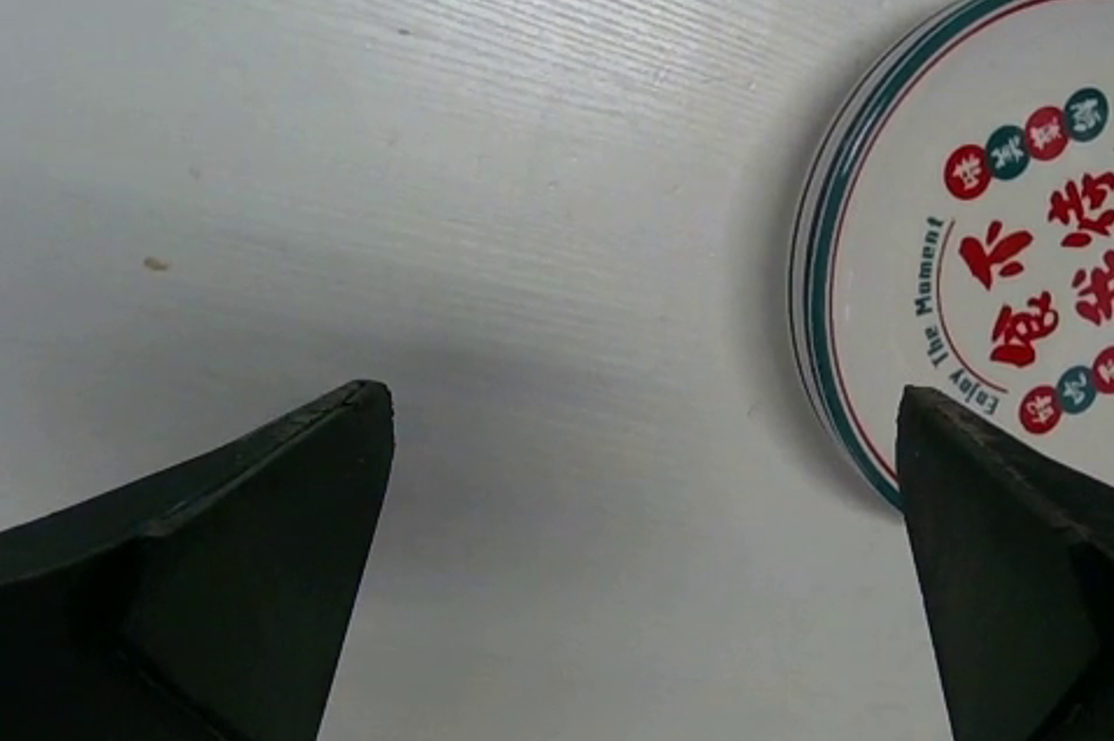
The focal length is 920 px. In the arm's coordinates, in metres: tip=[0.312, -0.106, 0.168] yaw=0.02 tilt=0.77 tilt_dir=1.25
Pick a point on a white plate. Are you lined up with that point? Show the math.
White plate: pixel (1066, 229)
Where the gripper would land if lowered straight down: (515, 275)
Error right in the image ≈ 0.189 m
Error up in the image ≈ 0.012 m
Image right, in the arm's axes = (cos(yaw), sin(yaw)) = (cos(0.02), sin(0.02)) = (1.000, 0.020)
Image up, in the arm's axes = (-sin(yaw), cos(yaw)) = (-0.020, 1.000)
Move = error right * image right + error up * image up = 0.189 * (1.000, 0.020) + 0.012 * (-0.020, 1.000) = (0.189, 0.016) m
Goal = tip + move = (0.312, -0.106) + (0.189, 0.016) = (0.501, -0.090) m
Length of the move = sqrt(0.189^2 + 0.016^2) = 0.190 m
Lined up (within 0.02 m)? 0.190 >= 0.02, so no
